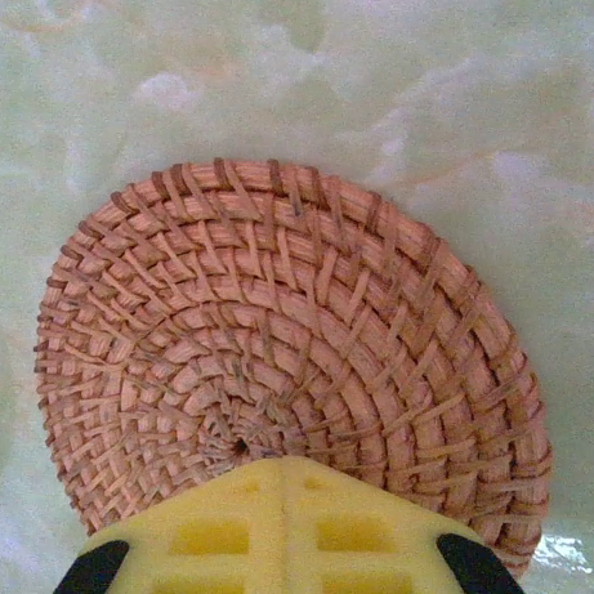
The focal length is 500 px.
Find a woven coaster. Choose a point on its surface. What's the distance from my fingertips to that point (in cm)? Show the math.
Where the fingertips would meet: at (282, 482), depth ≈ 9.3 cm
Woven coaster: at (241, 311), depth ≈ 9.3 cm
Ahead = object depth - fingertip depth = 9.3 - 9.3 = 0.0 cm
Right of the fingertips ≈ -0.8 cm
Down from the fingertips ≈ -3.2 cm
Straight-line distance = √(ahead² + right² + down²) = √(0.0² + (-0.8)² + (-3.2)²) = 3.3 cm
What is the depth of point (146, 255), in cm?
9.7
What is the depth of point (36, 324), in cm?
11.9
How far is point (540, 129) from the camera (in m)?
0.07
